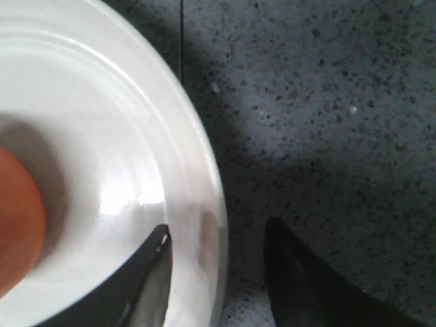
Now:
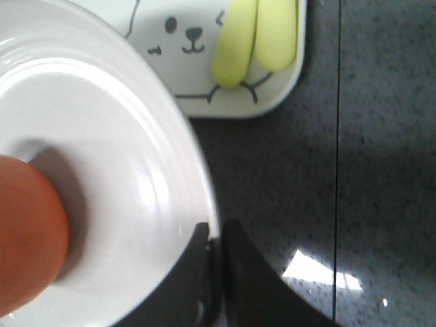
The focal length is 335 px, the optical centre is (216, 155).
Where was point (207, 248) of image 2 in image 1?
on the gripper
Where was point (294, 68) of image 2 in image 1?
out of view
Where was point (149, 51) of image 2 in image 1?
out of view
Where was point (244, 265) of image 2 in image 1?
on the gripper
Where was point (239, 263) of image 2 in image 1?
on the gripper
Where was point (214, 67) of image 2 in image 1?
out of view
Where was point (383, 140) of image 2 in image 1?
out of view
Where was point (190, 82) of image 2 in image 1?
out of view
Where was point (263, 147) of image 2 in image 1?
out of view
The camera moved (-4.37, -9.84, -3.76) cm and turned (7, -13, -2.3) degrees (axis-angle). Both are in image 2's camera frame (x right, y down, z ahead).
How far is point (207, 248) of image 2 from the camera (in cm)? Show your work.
In image 1: it moves with the camera, so can't triangulate
Depth by eye ≈ 9.4 cm
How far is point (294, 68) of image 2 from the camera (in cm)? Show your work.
In image 1: out of view, so can't triangulate
Depth by eye ≈ 18.1 cm
